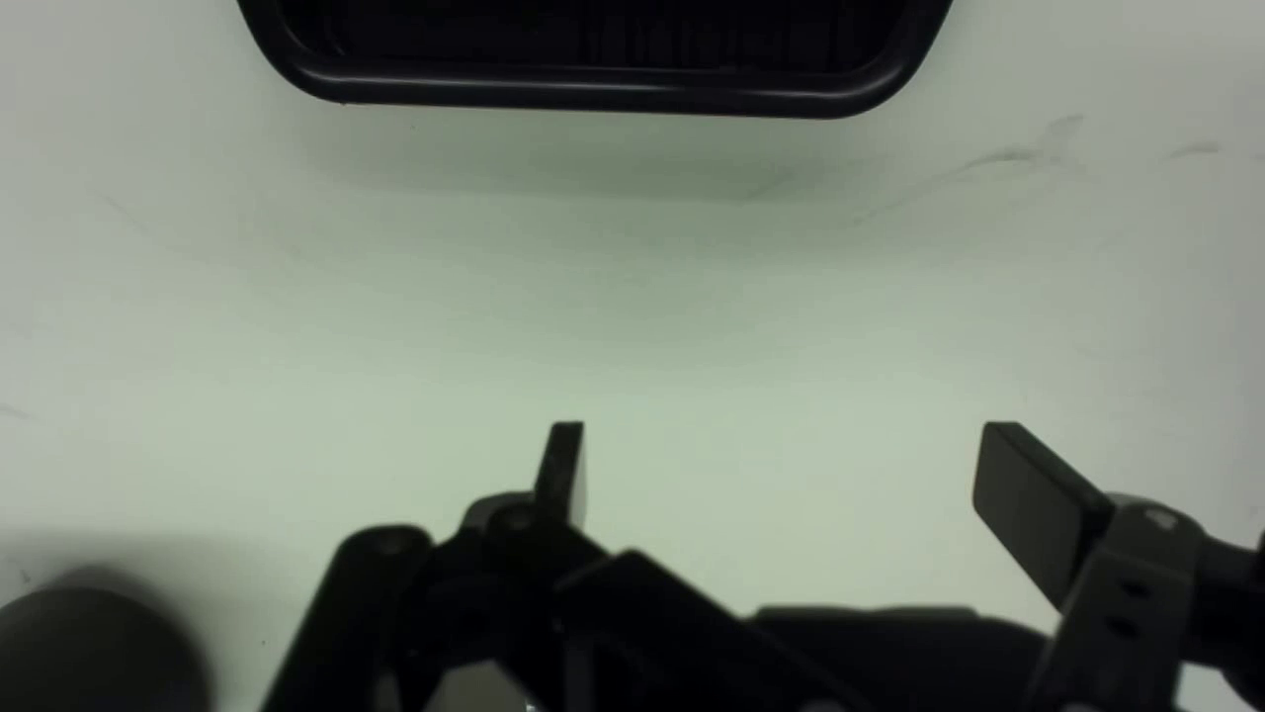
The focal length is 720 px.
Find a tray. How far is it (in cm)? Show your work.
Pixel: (593, 88)
Edge pixels: (266, 59), (924, 59)
Apparent span = 924 - 266 = 658 px
True span: about 22.9 cm
Distance from the camera = focal length * true span / apparent span = 720 * 22.9 / 658 = 25.1 cm
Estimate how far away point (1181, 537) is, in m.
0.110
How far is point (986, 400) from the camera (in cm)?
29.5
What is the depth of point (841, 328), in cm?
29.2
